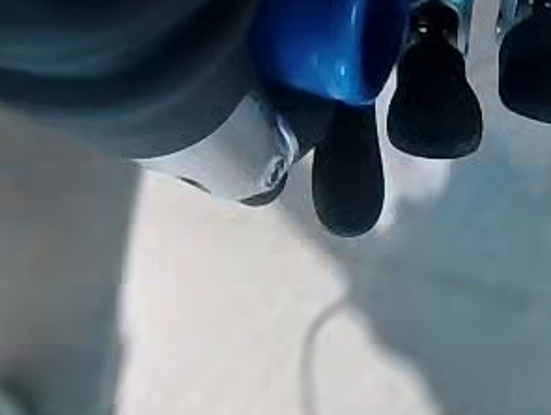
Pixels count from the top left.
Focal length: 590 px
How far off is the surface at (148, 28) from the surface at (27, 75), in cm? 1.6 cm
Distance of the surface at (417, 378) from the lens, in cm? 43.4 cm
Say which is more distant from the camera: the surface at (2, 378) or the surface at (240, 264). the surface at (2, 378)
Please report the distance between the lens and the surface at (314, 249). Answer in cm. 44.3 cm
